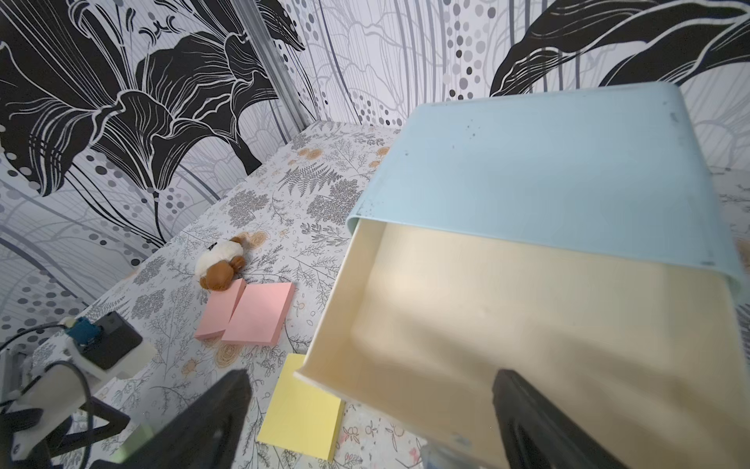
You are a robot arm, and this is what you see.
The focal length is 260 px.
Horizontally, the plush toy is offset from the gripper to the left.
Looking through the camera, the plush toy is about 40.0 cm away.
